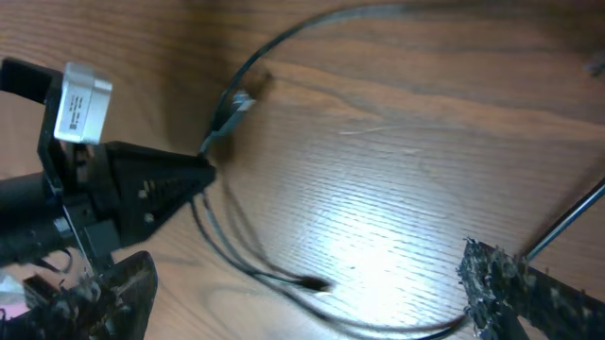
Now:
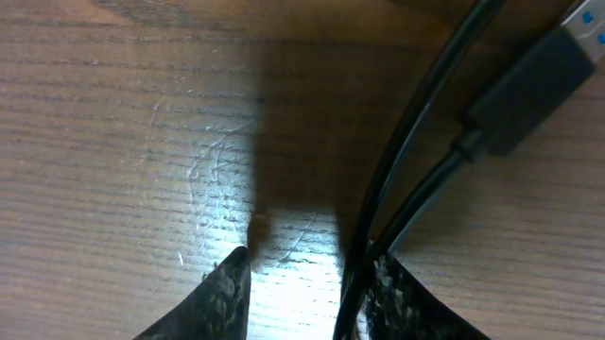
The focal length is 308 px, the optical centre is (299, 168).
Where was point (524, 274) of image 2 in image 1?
[284, 184]
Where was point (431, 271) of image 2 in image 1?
[256, 179]
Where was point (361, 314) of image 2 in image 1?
on the gripper
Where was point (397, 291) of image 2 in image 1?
on the gripper
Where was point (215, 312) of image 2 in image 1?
on the gripper
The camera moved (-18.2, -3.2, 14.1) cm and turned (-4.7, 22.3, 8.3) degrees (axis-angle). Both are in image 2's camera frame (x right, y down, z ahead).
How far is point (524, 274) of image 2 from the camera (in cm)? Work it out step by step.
In image 1: (284, 184)
Lens distortion: small
Without the rotation = (284, 184) rotated by (4.7, -22.3, -8.3) degrees = (156, 170)
Disparity in x = 156 - 524 = -368 px
Pixels from centre = 156 - 299 = -143 px
Depth = (focal length × move right - pixels from centre × move ahead) / disparity = (308 × (-18.2) - (-143) × 14.1) / (-368) = (-5605.6 - (-2016.3)) / (-368) = -3589.3 / (-368) = 9.8 cm
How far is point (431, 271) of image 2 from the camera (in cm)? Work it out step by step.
In image 1: (256, 179)
Lens distortion: small
Without the rotation = (256, 179) rotated by (4.7, -22.3, -8.3) degrees = (120, 170)
Disparity in x = 120 - 431 = -311 px
Pixels from centre = 120 - 299 = -179 px
Depth = (focal length × move right - pixels from centre × move ahead) / disparity = (308 × (-18.2) - (-179) × 14.1) / (-311) = (-5605.6 - (-2523.9)) / (-311) = -3081.7 / (-311) = 9.9 cm
